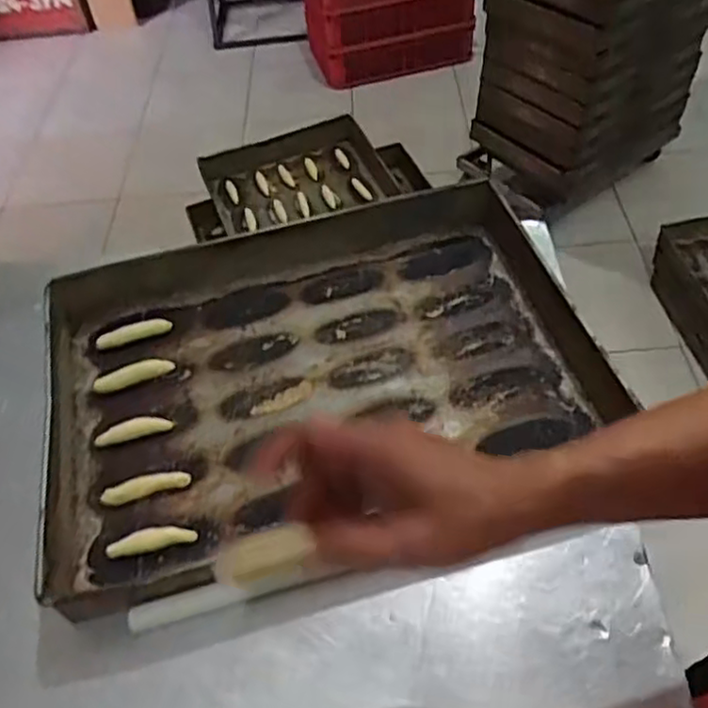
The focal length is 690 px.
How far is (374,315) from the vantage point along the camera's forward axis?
74.7 centimetres

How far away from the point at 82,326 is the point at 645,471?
602 mm

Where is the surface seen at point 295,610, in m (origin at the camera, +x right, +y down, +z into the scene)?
(-0.047, 0.203, 0.548)

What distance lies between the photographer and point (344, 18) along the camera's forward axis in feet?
7.911

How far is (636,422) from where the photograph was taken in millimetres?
410

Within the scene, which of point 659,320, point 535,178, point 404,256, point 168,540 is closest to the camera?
point 168,540

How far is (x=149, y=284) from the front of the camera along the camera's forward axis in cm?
77.0

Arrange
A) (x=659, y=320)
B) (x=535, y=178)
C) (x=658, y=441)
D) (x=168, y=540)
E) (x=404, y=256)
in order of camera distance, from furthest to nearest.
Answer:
(x=535, y=178) > (x=659, y=320) > (x=404, y=256) > (x=168, y=540) > (x=658, y=441)

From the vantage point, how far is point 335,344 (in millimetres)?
724

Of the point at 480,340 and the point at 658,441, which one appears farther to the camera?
the point at 480,340

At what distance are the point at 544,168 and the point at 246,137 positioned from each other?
4.530 ft

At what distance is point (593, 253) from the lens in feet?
6.123

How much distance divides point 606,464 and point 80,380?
0.535 meters

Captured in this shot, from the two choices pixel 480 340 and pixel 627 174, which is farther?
pixel 627 174

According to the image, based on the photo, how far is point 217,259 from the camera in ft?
2.559

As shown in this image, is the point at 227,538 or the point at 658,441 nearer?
the point at 658,441

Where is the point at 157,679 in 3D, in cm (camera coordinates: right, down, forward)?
(-15.1, 25.1, 53.4)

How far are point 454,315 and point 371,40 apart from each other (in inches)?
79.52

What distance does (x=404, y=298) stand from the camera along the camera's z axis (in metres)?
0.757

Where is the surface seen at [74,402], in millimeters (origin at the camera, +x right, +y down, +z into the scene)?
(-282, 49, 700)

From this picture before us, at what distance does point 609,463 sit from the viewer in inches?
15.22

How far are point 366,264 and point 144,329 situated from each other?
0.841 ft

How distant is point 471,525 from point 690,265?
1.532 m
